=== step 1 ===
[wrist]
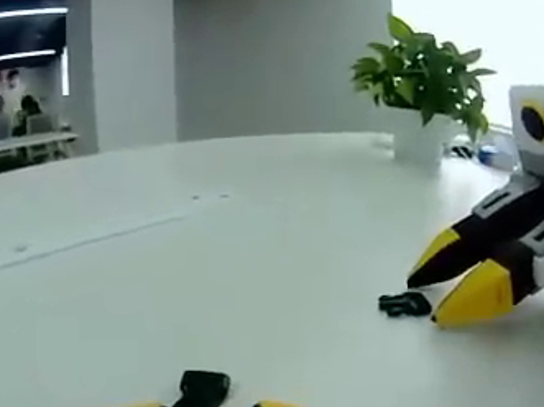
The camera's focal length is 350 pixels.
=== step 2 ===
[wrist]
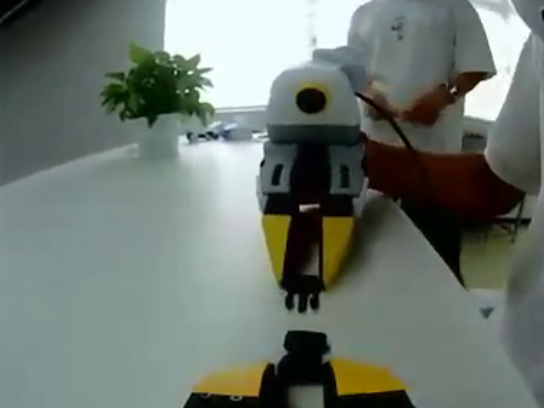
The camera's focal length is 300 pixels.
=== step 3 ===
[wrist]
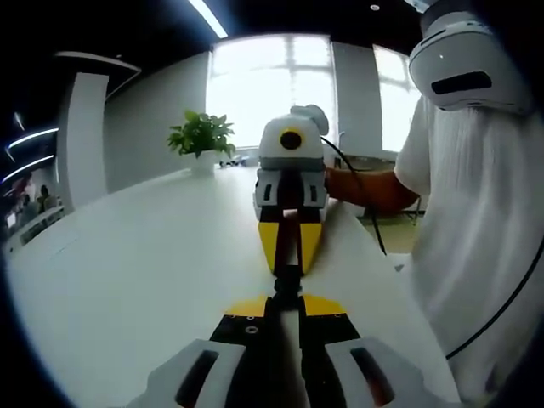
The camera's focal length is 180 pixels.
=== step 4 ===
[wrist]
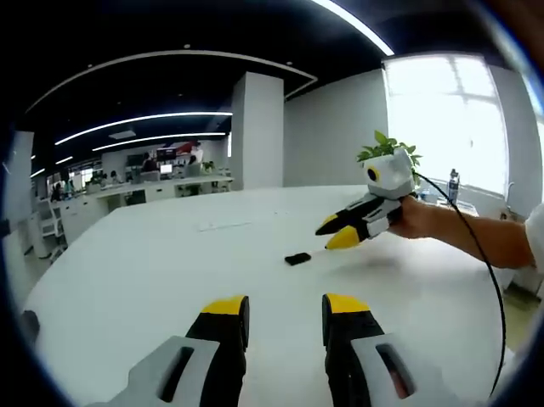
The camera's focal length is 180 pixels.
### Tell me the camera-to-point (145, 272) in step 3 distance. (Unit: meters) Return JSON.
{"value_m": 0.15}

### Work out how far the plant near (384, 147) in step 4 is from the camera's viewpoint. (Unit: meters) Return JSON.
{"value_m": 0.74}

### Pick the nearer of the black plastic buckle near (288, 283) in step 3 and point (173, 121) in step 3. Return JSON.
{"value": "black plastic buckle near (288, 283) in step 3"}

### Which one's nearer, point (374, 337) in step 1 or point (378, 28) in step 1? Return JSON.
{"value": "point (374, 337) in step 1"}

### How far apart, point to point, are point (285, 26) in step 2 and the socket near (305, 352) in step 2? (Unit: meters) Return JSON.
{"value_m": 2.45}

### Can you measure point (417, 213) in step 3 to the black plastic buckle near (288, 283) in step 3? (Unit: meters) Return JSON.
{"value_m": 2.91}

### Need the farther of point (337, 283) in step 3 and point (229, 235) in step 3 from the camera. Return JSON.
{"value": "point (229, 235) in step 3"}

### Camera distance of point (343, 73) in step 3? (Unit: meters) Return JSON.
{"value_m": 1.73}

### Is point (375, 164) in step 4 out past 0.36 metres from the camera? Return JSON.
{"value": false}

